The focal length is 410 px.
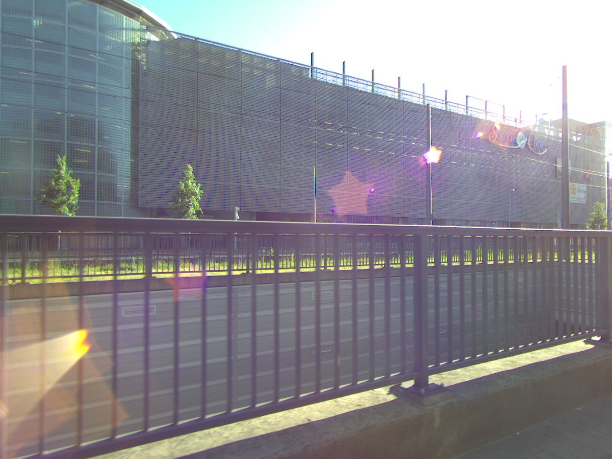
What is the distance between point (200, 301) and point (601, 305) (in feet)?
26.0

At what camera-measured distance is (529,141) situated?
8075 centimetres

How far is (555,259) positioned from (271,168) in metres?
49.5

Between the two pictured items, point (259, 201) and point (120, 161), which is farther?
point (259, 201)

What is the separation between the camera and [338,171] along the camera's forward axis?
5684cm

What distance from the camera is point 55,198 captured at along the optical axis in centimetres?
2837

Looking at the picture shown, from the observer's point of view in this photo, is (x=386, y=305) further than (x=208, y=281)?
Yes

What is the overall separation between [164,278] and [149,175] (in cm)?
3872

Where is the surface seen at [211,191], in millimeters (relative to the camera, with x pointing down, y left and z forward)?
(-4192, 10981, 46304)

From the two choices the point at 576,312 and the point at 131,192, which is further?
the point at 131,192

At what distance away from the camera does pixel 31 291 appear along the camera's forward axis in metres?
7.84

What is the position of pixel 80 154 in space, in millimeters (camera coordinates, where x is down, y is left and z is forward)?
(-7028, 21855, 38480)

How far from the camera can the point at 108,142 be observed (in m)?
40.5

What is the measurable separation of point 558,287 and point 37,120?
4391 cm

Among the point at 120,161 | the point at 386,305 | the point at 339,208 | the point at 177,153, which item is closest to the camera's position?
the point at 386,305

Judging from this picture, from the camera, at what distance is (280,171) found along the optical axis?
51199mm

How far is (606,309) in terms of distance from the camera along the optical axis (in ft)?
13.0

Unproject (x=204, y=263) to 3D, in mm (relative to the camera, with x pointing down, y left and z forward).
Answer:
(1445, 4518, 17761)

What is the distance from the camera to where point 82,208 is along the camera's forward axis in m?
38.6

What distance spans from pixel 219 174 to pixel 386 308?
126 ft

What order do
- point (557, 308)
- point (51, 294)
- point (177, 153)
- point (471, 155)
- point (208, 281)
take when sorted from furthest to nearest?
point (471, 155) → point (177, 153) → point (208, 281) → point (51, 294) → point (557, 308)

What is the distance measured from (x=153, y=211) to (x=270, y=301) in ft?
124

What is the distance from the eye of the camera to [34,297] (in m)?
7.87
